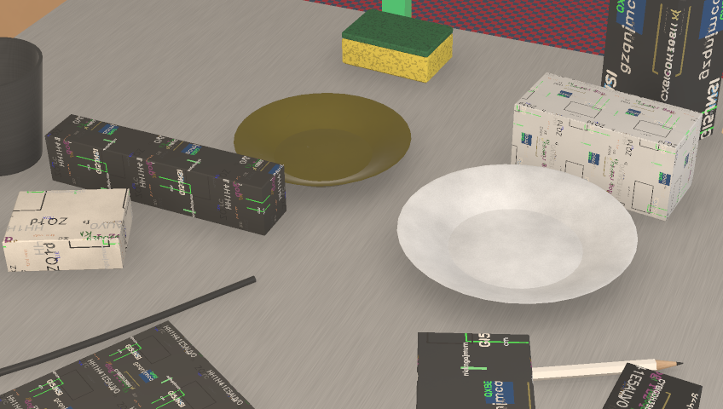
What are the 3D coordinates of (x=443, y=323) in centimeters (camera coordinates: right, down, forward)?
(5.9, 8.5, 93.3)

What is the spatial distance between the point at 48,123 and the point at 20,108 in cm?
10.3

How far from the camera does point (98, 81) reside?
1232 mm

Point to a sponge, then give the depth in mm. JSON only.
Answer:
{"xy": [397, 45], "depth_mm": 1212}

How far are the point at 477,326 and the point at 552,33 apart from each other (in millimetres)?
2458

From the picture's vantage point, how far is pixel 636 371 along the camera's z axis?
770 millimetres

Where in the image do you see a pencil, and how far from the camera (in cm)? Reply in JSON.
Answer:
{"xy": [596, 369], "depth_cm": 88.0}

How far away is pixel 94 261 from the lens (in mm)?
985

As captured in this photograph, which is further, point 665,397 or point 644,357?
point 644,357

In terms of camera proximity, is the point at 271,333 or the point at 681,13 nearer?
the point at 271,333

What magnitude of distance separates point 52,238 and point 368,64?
38.7cm

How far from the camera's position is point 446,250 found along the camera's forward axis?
0.996 meters

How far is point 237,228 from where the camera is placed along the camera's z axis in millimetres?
1032

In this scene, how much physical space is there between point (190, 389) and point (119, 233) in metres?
0.208

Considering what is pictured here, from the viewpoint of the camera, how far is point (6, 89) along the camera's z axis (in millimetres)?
1045

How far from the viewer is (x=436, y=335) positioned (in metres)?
0.779

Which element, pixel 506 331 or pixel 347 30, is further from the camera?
pixel 347 30

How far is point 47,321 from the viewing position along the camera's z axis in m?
0.940

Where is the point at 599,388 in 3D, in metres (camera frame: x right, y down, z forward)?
(0.159, 0.123, 0.875)
